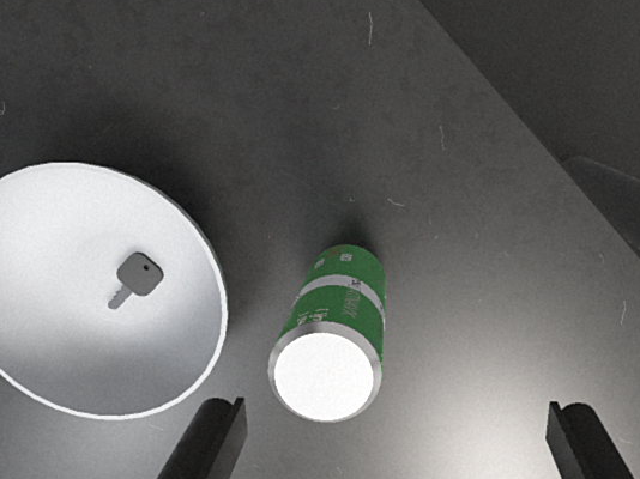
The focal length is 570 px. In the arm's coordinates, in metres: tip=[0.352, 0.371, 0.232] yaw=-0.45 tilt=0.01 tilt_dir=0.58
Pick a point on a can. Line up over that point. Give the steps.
Can: at (332, 338)
Going straight down, the gripper lands at: (396, 213)
Gap right in the picture ~ -0.029 m
Gap up in the picture ~ -0.026 m
Picture right, in the arm's axes = (cos(yaw), sin(yaw)) = (cos(-0.45), sin(-0.45)) = (0.900, -0.435)
Picture up, in the arm's axes = (-sin(yaw), cos(yaw)) = (0.435, 0.900)
Move = gap right * picture right + gap up * picture up = -0.029 * (0.900, -0.435) + (-0.026) * (0.435, 0.900) = (-0.037, -0.011) m
Goal = tip + move = (0.352, 0.371) + (-0.037, -0.011) = (0.315, 0.360) m
Length of the move = sqrt((-0.037)**2 + (-0.011)**2) = 0.039 m
Already lined up (within 0.02 m)? 0.039 >= 0.02, so no
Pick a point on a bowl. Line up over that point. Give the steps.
Bowl: at (77, 280)
Going straight down, the gripper lands at: (396, 213)
Gap right in the picture ~ -0.217 m
Gap up in the picture ~ -0.046 m
Picture right, in the arm's axes = (cos(yaw), sin(yaw)) = (cos(-0.45), sin(-0.45)) = (0.900, -0.435)
Picture up, in the arm's axes = (-sin(yaw), cos(yaw)) = (0.435, 0.900)
Move = gap right * picture right + gap up * picture up = -0.217 * (0.900, -0.435) + (-0.046) * (0.435, 0.900) = (-0.215, 0.053) m
Goal = tip + move = (0.352, 0.371) + (-0.215, 0.053) = (0.137, 0.424) m
Length of the move = sqrt((-0.215)**2 + 0.053**2) = 0.221 m
Already lined up (within 0.02 m)? 0.221 >= 0.02, so no
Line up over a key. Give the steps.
Key: at (137, 278)
Going straight down, the gripper lands at: (396, 213)
Gap right in the picture ~ -0.174 m
Gap up in the picture ~ -0.043 m
Picture right, in the arm's axes = (cos(yaw), sin(yaw)) = (cos(-0.45), sin(-0.45)) = (0.900, -0.435)
Picture up, in the arm's axes = (-sin(yaw), cos(yaw)) = (0.435, 0.900)
Move = gap right * picture right + gap up * picture up = -0.174 * (0.900, -0.435) + (-0.043) * (0.435, 0.900) = (-0.175, 0.037) m
Goal = tip + move = (0.352, 0.371) + (-0.175, 0.037) = (0.177, 0.408) m
Length of the move = sqrt((-0.175)**2 + 0.037**2) = 0.179 m
Already lined up (within 0.02 m)? 0.179 >= 0.02, so no
